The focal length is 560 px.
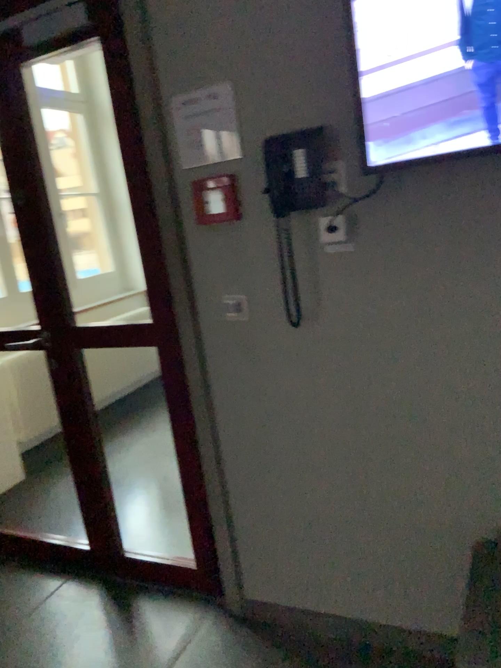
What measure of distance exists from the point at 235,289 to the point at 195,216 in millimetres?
261

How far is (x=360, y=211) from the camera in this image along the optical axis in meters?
1.52

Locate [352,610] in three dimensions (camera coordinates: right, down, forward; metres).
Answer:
(0.34, 0.95, 1.86)

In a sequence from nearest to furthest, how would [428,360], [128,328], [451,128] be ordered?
[451,128] < [428,360] < [128,328]

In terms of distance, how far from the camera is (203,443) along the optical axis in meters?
1.95

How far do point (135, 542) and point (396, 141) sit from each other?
83.4 inches

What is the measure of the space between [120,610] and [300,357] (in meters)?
1.28

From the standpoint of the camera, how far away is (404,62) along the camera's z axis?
4.40 ft

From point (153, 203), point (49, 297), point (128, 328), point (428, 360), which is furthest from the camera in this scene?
point (49, 297)

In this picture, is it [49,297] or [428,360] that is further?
[49,297]

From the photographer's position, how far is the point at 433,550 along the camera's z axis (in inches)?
66.5

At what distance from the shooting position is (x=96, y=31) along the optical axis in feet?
5.62

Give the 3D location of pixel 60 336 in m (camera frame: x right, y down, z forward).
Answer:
(-0.74, 0.04, 2.19)

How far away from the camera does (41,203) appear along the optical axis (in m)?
2.14

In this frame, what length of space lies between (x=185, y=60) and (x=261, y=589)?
1.79 metres

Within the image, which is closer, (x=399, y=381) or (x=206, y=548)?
(x=399, y=381)

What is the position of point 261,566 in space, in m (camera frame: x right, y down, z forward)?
(0.04, 0.85, 1.99)

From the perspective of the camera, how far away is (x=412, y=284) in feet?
4.99

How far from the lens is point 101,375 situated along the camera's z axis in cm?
452

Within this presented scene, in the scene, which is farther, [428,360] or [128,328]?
[128,328]

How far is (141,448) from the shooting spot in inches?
146

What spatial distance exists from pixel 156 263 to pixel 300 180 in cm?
62

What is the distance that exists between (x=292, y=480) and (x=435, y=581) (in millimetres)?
527
